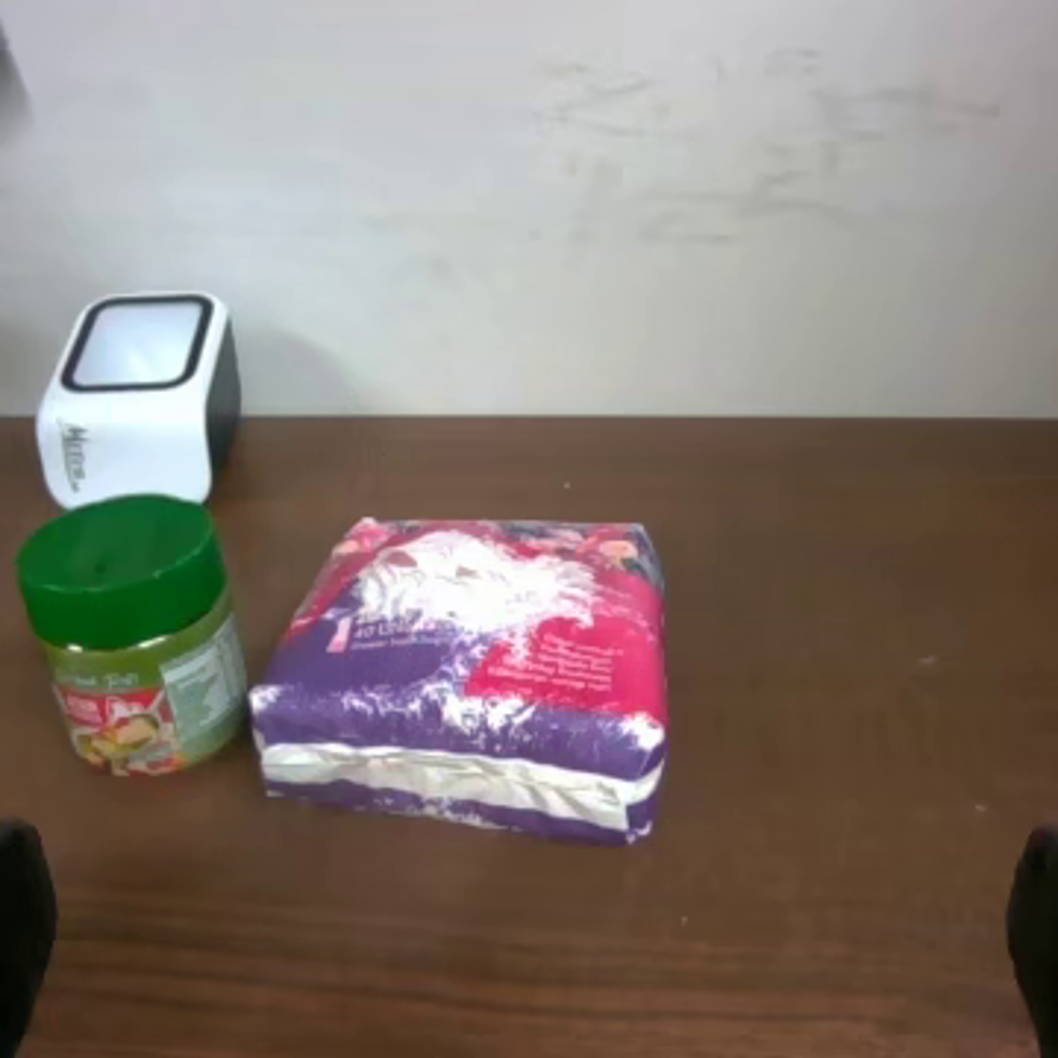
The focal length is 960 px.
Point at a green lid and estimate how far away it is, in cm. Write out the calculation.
Location: (121, 562)
Edge pixels: (26, 597), (217, 549)
Apparent span = sqrt((217 - 26)^2 + (597 - 549)^2) = 197 px
Actual span: about 6.1 cm
Distance from the camera = focal length * actual span / apparent span = 960 * 6.1 / 197 = 29.7 cm
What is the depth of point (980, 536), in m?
0.483
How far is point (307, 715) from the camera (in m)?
0.304
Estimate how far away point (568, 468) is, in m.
0.562
